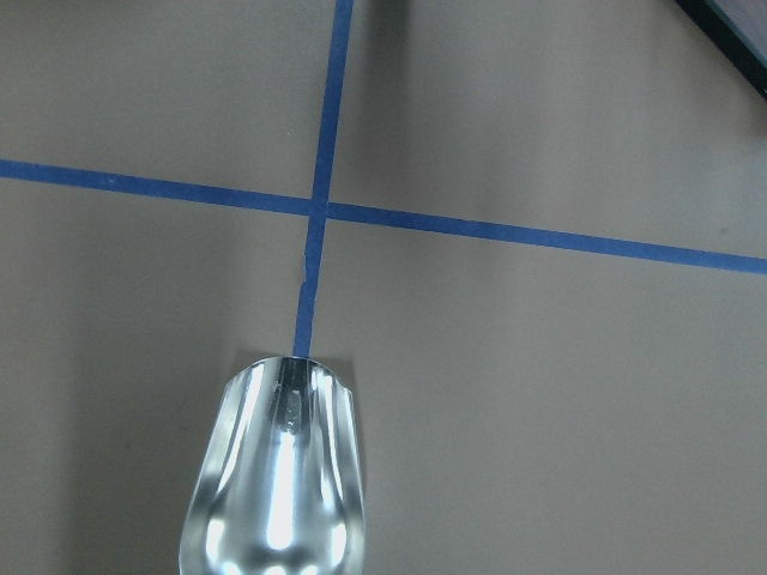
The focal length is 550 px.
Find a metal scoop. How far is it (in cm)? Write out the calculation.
Pixel: (276, 508)
Endpoints: (203, 465), (358, 465)
Size in pixels = 358 − 203 = 155 px
Physical size ≈ 8.7 cm
Distance from the camera = focal length × physical size ÷ size in pixels = 550 × 8.7 ÷ 155 = 30.9 cm
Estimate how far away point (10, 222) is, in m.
0.312
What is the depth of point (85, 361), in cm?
31.9
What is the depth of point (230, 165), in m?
0.323
